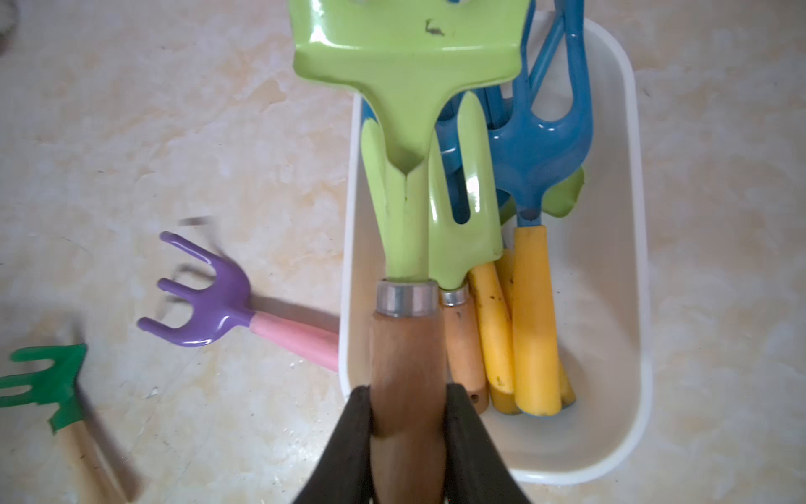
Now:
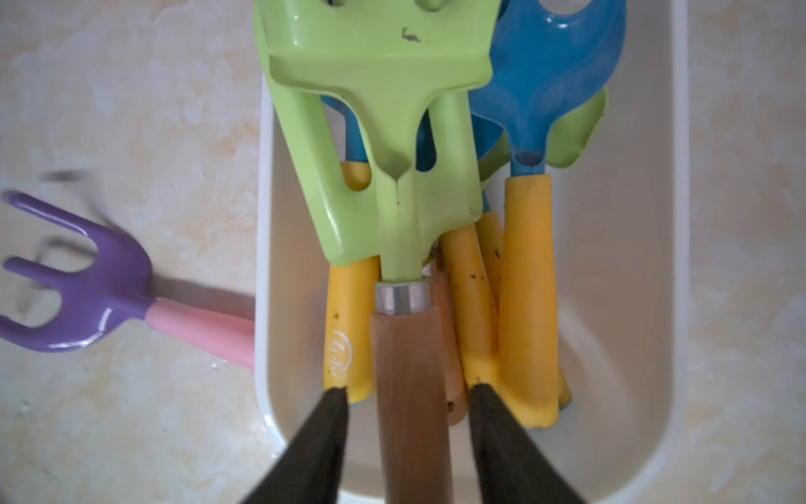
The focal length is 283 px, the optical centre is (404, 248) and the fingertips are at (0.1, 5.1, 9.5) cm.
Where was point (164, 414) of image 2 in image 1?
[253, 402]
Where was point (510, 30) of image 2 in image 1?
[514, 130]
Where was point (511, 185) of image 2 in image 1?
[517, 233]
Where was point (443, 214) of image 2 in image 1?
[472, 251]
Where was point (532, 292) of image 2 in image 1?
[535, 311]
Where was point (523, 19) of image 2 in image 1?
[523, 124]
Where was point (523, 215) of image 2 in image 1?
[526, 253]
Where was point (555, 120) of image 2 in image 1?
[547, 188]
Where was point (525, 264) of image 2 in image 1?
[530, 290]
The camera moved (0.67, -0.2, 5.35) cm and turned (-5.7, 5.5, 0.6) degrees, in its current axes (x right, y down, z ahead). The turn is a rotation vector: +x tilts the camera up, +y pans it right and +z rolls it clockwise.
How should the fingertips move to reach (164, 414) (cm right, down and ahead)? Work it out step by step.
Match in image 1: (253, 402)
Lens distortion: small
Without the rotation = (253, 402) rotated by (5.7, -5.5, -0.6) degrees = (226, 376)
Parallax in x = 226 - 164 = 62 px
Pixels from centre = 226 - 404 = -178 px
Depth = (focal length * move right - pixels from centre * move ahead) / parallax = (283 * 0.67 - (-178) * 5.35) / 62 = (189.61 - (-952.3)) / 62 = 1141.91 / 62 = 18.4 cm
Right of the camera: about -15.7 cm
Down from the camera: about 10.1 cm
Offset = (right, down, depth) - fingertips = (-15.7, 10.1, 18.4) - (0.1, 5.1, 9.5) = (-15.8, 5.0, 8.9) cm
Would the fingertips close on that exact spot? no
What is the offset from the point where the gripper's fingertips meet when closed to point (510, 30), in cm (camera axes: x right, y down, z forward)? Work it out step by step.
Match in image 1: (514, 130)
Lens distortion: small
Without the rotation = (514, 130) rotated by (5.7, -5.5, -0.6) degrees = (487, 99)
Parallax in y = 99 - 30 = 69 px
Pixels from centre = 99 - 248 = -149 px
Depth = (focal length * move down - pixels from centre * move ahead) / parallax = (283 * (-0.2) - (-149) * 5.35) / 69 = (-56.6 - (-797.15)) / 69 = 740.55 / 69 = 10.7 cm
Right of the camera: about 4.0 cm
Down from the camera: about -7.7 cm
Offset = (right, down, depth) - fingertips = (4.0, -7.7, 10.7) - (0.1, 5.1, 9.5) = (3.9, -12.8, 1.2) cm
Would the fingertips close on that exact spot? no
